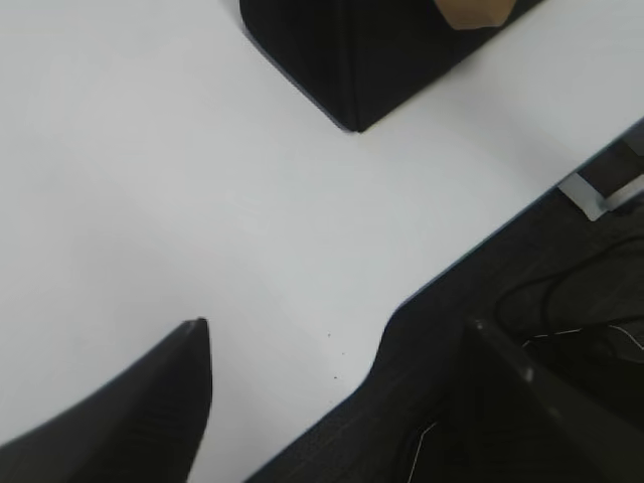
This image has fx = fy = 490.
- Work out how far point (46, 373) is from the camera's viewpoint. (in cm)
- Approximately 26.9 cm.
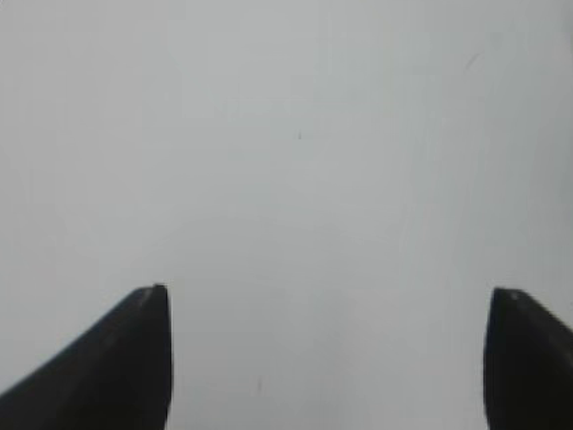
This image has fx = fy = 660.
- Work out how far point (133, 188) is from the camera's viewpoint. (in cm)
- Approximately 36.0 cm.
